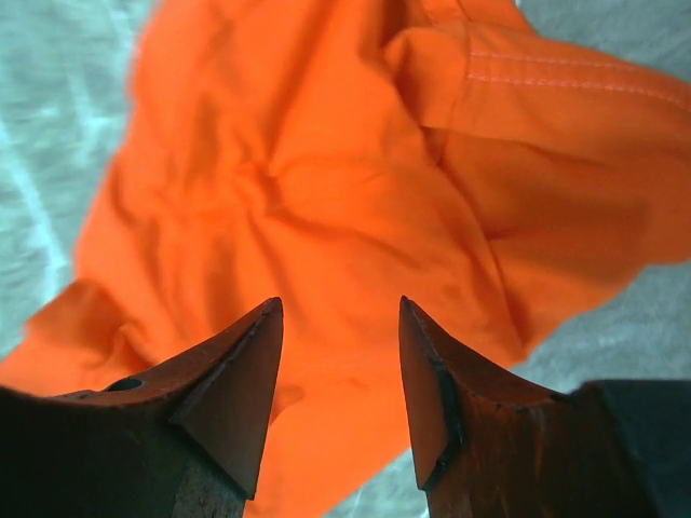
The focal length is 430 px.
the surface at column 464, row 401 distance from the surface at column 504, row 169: 12.7 centimeters
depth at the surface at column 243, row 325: 11.5 centimeters
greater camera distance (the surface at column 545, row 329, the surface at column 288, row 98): the surface at column 545, row 329
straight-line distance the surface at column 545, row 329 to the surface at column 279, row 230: 12.9 centimeters
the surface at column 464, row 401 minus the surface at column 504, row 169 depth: -10.5 centimeters
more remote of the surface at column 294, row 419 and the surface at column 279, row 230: the surface at column 294, row 419
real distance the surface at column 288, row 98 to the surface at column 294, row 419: 17.4 centimeters
